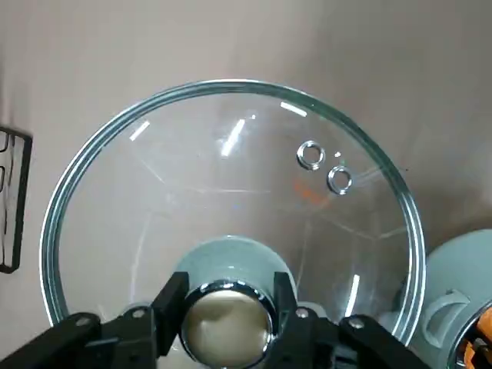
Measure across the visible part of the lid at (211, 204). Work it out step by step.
Actual size ≈ 19.2 cm
Opposite edges: (53, 195), (418, 217)
Apparent size = √((418 − 53)² + (217 − 195)²) = 366 px
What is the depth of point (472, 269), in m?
0.370
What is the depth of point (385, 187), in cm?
16.4
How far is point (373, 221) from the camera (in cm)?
17.3
